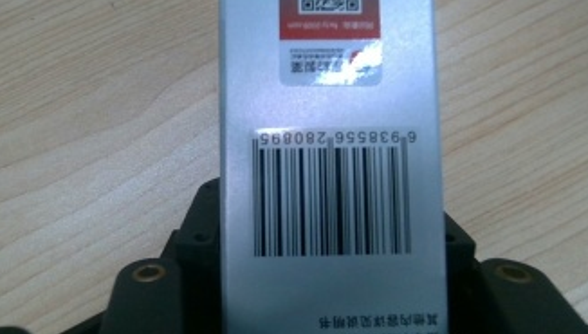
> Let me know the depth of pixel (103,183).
Approximately 14.5 cm
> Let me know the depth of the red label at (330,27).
Approximately 7.2 cm
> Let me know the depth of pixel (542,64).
Approximately 16.4 cm
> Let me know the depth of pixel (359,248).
Approximately 6.8 cm
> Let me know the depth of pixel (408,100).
Approximately 7.1 cm
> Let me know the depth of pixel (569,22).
Approximately 16.7 cm
